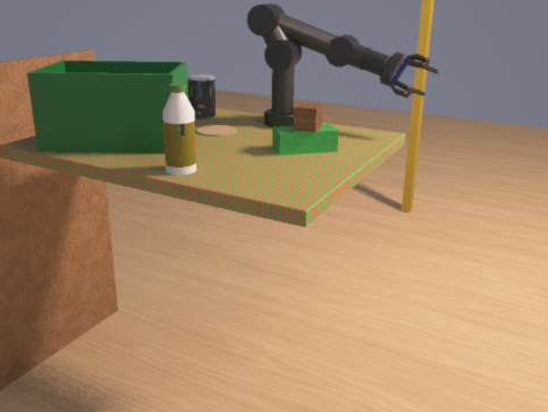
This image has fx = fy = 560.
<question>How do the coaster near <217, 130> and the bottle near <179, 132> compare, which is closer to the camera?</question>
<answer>the bottle</answer>
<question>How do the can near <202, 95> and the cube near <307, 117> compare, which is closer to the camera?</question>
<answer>the cube</answer>
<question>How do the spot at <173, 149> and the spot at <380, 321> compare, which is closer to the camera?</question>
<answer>the spot at <173, 149></answer>
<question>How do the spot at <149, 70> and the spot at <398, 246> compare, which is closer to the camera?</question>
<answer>the spot at <149, 70></answer>
